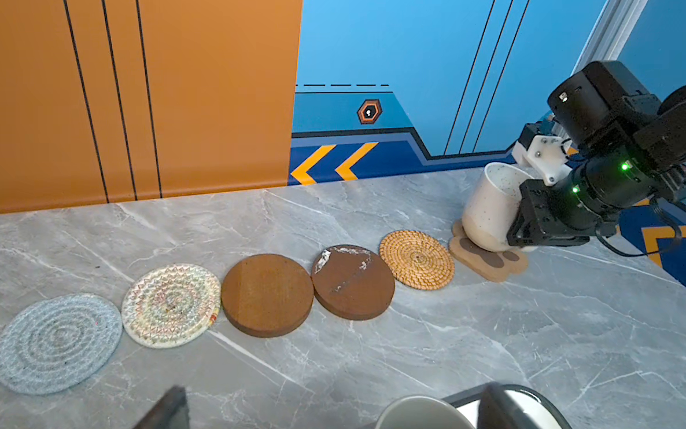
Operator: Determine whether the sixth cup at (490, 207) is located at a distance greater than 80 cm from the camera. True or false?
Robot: false
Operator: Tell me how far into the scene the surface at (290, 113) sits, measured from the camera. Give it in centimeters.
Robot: ~59.8 cm
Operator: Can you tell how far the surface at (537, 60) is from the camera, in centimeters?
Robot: ~72.5 cm
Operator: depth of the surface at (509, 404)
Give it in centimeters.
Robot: ~8.6 cm
